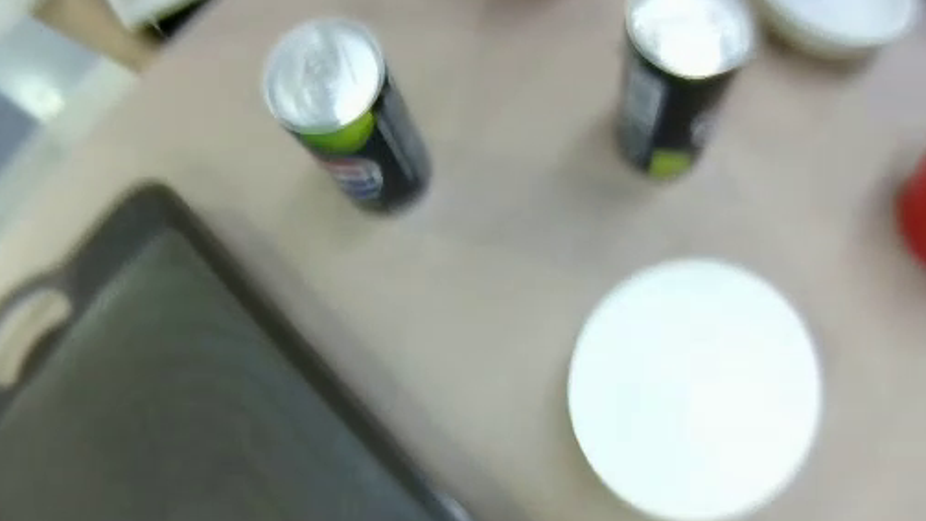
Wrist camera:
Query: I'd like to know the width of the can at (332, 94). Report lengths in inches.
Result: 1.8 in
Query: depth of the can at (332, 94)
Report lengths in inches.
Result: 9.9 in
